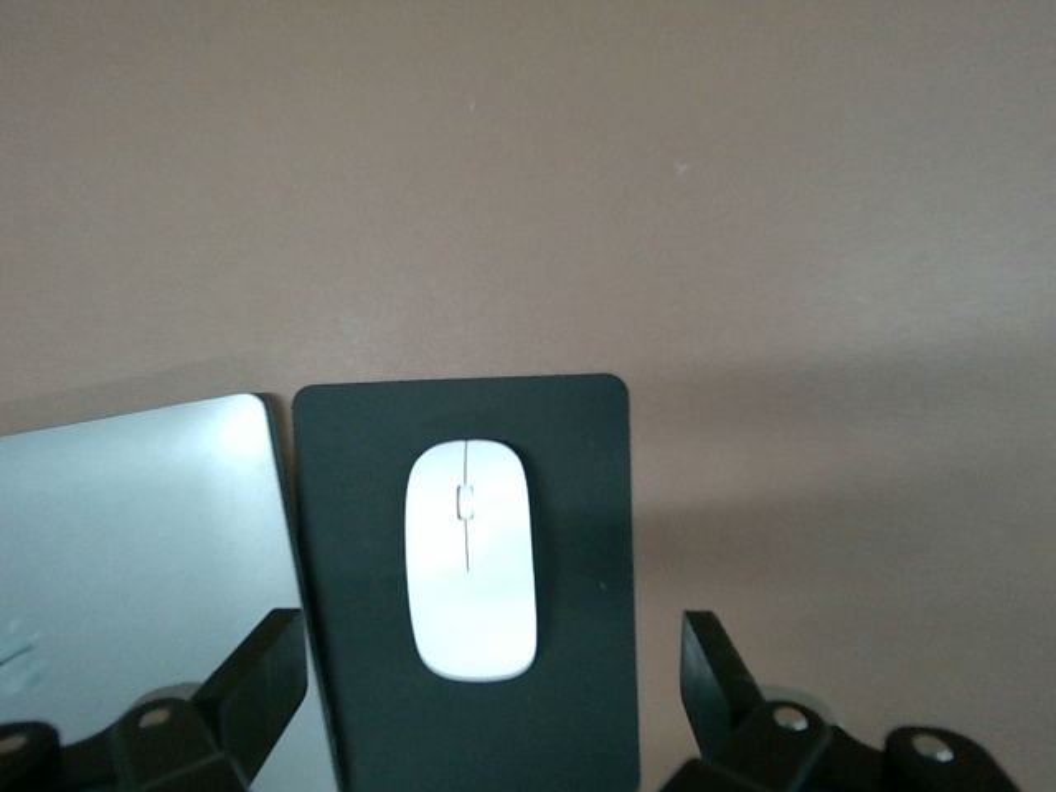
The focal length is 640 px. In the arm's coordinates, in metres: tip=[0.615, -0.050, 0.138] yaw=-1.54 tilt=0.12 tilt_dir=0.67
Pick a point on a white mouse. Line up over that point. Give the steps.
White mouse: at (471, 560)
Where the gripper would land: (531, 539)
Offset right in the picture ≈ -0.027 m
Offset up in the picture ≈ -0.009 m
Picture right, in the arm's axes = (cos(yaw), sin(yaw)) = (cos(-1.54), sin(-1.54)) = (0.031, -1.000)
Picture up, in the arm's axes = (-sin(yaw), cos(yaw)) = (1.000, 0.031)
Move = offset right * picture right + offset up * picture up = -0.027 * (0.031, -1.000) + (-0.009) * (1.000, 0.031) = (-0.010, 0.027) m
Target = tip + move = (0.615, -0.050) + (-0.010, 0.027) = (0.605, -0.023) m
Length of the move = sqrt((-0.010)^2 + 0.027^2) = 0.029 m
Lined up to begin with (within 0.02 m)? 0.029 >= 0.02, so no
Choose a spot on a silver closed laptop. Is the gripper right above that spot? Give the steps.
Silver closed laptop: at (134, 563)
Where the gripper would land: (531, 539)
Offset right in the picture ≈ -0.192 m
Offset up in the picture ≈ -0.012 m
Picture right, in the arm's axes = (cos(yaw), sin(yaw)) = (cos(-1.54), sin(-1.54)) = (0.031, -1.000)
Picture up, in the arm's axes = (-sin(yaw), cos(yaw)) = (1.000, 0.031)
Move = offset right * picture right + offset up * picture up = -0.192 * (0.031, -1.000) + (-0.012) * (1.000, 0.031) = (-0.018, 0.192) m
Target = tip + move = (0.615, -0.050) + (-0.018, 0.192) = (0.597, 0.142) m
Length of the move = sqrt((-0.018)^2 + 0.192^2) = 0.193 m
Lined up (within 0.02 m)? 0.193 >= 0.02, so no
